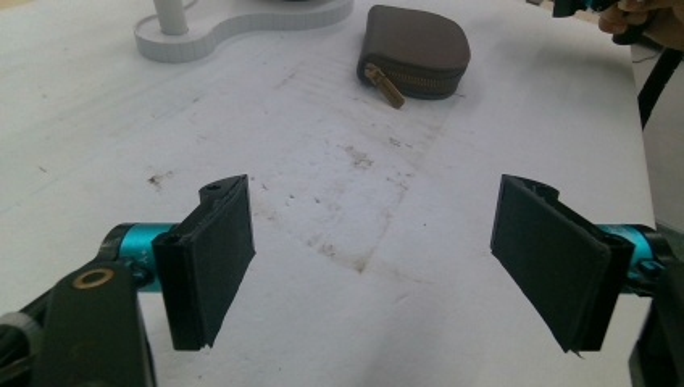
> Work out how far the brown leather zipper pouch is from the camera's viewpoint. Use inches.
roughly 10.4 inches
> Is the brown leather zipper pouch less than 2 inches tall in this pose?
yes
